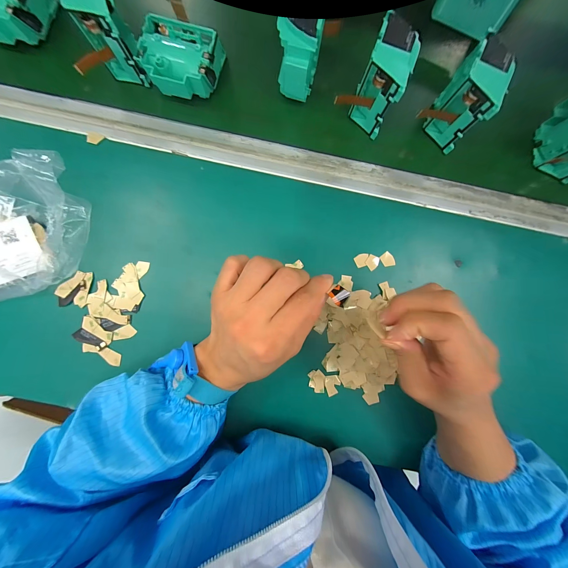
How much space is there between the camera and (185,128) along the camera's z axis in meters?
0.283

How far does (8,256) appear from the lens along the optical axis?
25.5 centimetres

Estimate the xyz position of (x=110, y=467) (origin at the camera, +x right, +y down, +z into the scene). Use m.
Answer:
(-0.129, 0.136, 0.179)

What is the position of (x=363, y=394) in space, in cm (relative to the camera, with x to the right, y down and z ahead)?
(9.0, 12.5, 27.3)

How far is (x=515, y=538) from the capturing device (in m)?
0.202

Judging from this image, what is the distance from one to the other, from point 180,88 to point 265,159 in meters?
0.117

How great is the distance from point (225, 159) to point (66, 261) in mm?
207

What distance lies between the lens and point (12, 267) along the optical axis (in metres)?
0.255

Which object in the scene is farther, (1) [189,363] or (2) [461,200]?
(2) [461,200]

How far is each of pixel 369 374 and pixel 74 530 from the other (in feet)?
0.875

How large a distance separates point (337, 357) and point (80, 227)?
1.059 ft

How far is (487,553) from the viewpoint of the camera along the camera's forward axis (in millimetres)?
217

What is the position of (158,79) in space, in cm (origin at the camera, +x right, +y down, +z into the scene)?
(-13.6, -22.1, 26.0)

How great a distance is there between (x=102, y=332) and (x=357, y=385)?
0.289 meters

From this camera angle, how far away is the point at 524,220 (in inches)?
11.31

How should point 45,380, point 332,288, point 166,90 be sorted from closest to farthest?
point 332,288 → point 166,90 → point 45,380

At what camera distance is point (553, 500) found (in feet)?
0.654

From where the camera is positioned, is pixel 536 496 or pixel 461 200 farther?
pixel 461 200

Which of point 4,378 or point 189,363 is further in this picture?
point 4,378

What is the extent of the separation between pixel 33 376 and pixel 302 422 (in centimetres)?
38.1

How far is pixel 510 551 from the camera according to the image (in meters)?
0.209

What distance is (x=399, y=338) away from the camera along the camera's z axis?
6.39 inches

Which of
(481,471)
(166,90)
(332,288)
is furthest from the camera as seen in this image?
(166,90)
